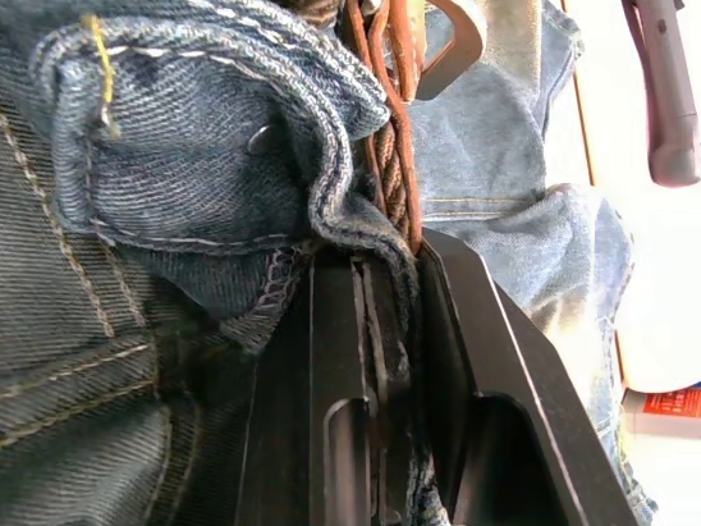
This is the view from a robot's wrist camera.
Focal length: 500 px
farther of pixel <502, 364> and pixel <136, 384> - Pixel <136, 384>
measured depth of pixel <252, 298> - 9.1 centimetres
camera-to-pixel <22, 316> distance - 8.1 centimetres
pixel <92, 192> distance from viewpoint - 7.6 centimetres
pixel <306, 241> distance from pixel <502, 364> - 3.8 centimetres
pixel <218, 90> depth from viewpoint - 6.6 centimetres
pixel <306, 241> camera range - 8.5 centimetres
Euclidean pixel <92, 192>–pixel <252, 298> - 3.2 centimetres
